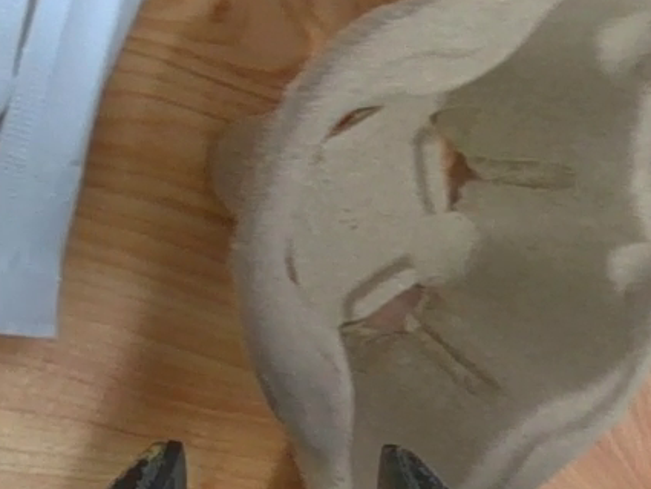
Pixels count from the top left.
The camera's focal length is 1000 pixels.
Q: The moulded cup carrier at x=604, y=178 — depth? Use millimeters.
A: 197
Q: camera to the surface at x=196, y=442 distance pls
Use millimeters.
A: 196
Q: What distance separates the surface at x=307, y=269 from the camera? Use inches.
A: 7.8
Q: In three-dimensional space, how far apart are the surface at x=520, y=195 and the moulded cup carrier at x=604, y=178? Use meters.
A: 0.022
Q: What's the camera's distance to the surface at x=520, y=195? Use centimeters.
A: 21.5
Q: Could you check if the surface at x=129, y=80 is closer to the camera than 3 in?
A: no
